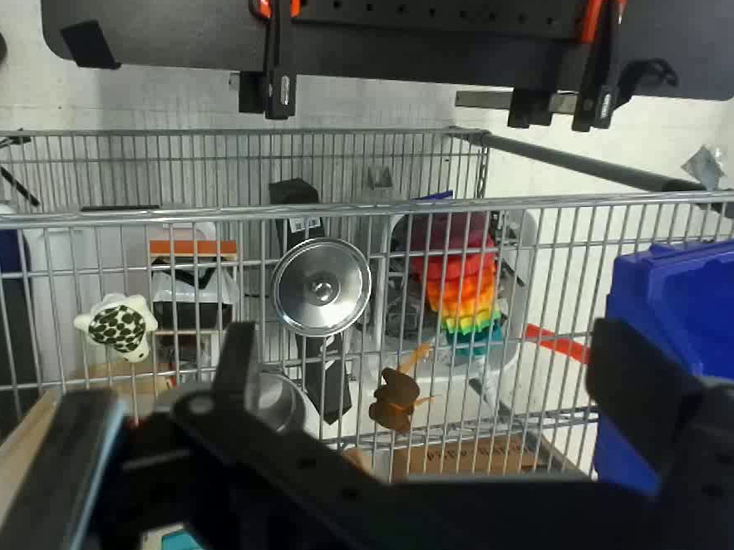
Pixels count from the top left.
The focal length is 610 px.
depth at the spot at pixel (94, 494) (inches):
3.3
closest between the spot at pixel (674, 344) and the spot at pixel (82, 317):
spot at pixel (82, 317)
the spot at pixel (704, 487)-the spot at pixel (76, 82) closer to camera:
spot at pixel (704, 487)
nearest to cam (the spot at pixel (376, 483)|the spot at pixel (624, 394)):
spot at pixel (376, 483)
